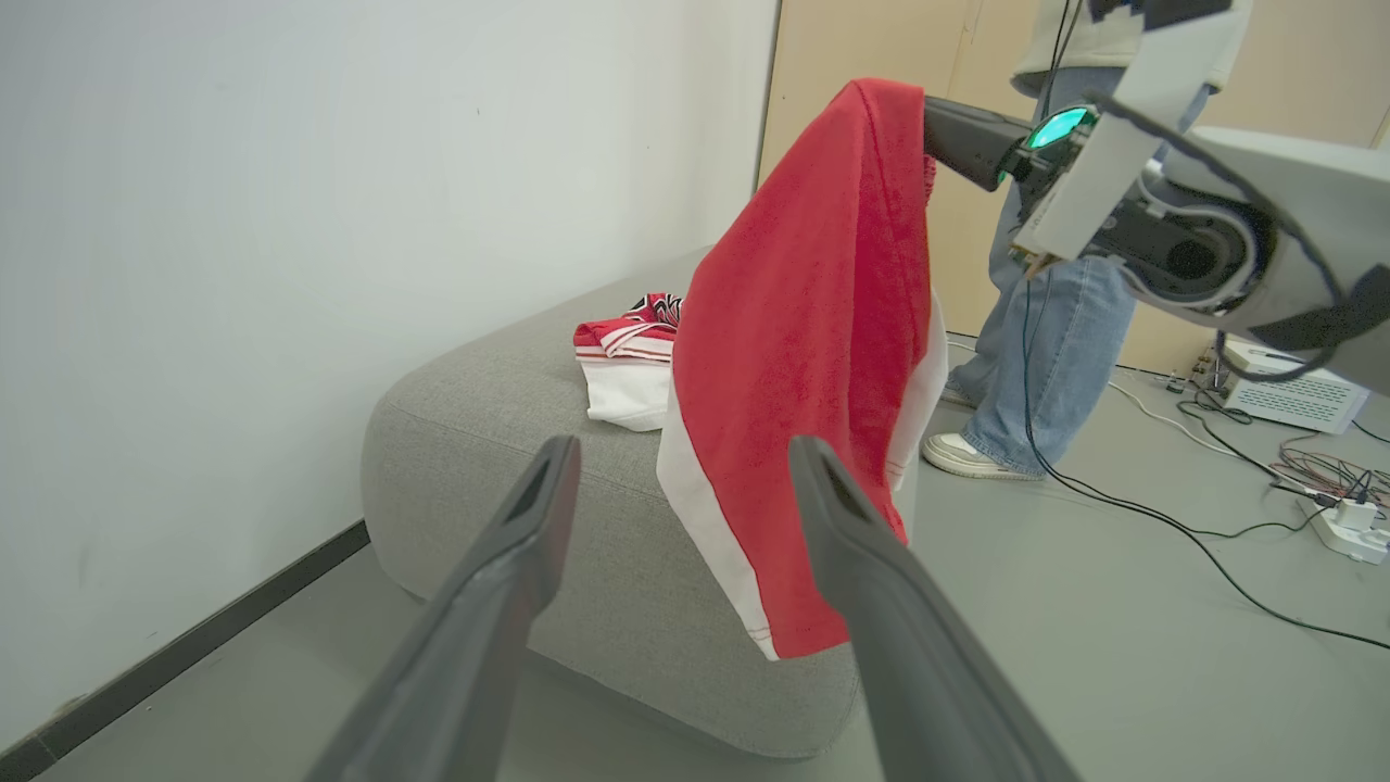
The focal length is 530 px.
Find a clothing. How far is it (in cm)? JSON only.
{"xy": [812, 335], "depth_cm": 27.4}
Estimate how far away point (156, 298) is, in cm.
51.3
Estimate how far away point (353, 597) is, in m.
0.747
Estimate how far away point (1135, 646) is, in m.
0.769
